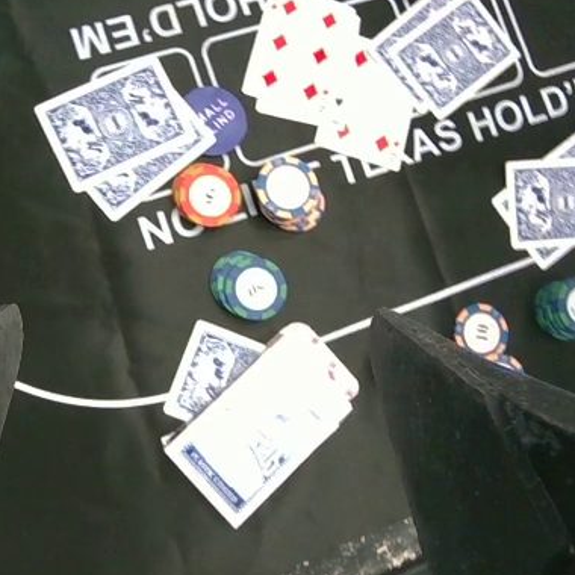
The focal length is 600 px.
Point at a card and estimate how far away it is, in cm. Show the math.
Location: (565, 200)
Endpoints: (563, 160), (568, 244)
Apparent size = √((568 - 563)² + (244 - 160)²) = 84 px
Physical size ≈ 6.2 cm
Depth = focal length · physical size / apparent size = 600 · 6.2 / 84 = 44.3 cm
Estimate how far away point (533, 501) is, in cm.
7.7
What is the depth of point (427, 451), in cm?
11.6
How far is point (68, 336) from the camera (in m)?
0.374
